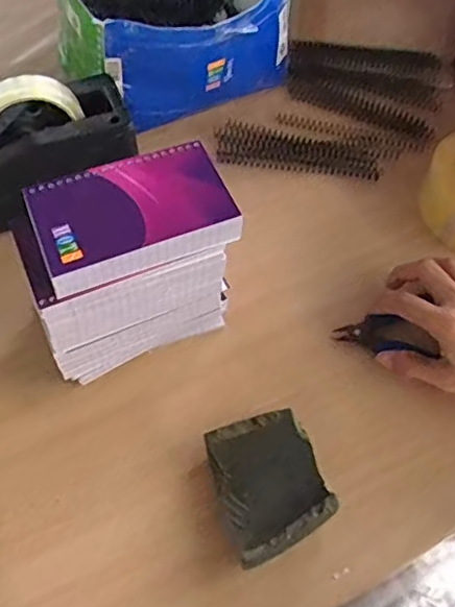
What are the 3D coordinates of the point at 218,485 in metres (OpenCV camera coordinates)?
(-0.006, 0.128, 0.447)

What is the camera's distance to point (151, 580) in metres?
0.43

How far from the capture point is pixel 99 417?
1.561 feet

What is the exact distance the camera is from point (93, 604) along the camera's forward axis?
1.393ft

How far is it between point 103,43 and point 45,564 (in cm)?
42.1

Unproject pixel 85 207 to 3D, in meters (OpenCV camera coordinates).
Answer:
(-0.096, -0.065, 0.415)

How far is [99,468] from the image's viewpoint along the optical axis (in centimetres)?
46.1

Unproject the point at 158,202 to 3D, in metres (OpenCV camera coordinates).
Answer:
(-0.047, -0.069, 0.417)

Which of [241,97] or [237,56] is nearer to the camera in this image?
[237,56]

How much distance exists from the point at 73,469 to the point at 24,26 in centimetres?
54.3

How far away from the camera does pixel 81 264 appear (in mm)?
392

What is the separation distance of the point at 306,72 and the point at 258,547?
0.52 metres

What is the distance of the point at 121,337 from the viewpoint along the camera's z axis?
464 millimetres

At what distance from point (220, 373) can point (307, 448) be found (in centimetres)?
8.9

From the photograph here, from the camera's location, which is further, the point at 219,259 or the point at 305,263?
the point at 305,263

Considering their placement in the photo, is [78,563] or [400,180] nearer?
[78,563]

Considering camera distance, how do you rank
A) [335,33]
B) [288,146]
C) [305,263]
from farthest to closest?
[335,33] > [288,146] > [305,263]

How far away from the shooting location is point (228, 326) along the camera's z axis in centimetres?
52.5

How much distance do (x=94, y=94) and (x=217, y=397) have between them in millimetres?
292

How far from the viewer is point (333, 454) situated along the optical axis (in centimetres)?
46.4

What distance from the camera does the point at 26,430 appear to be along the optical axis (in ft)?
1.56

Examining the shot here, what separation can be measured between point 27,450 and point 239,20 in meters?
0.41

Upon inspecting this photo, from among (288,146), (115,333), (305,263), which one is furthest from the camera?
(288,146)
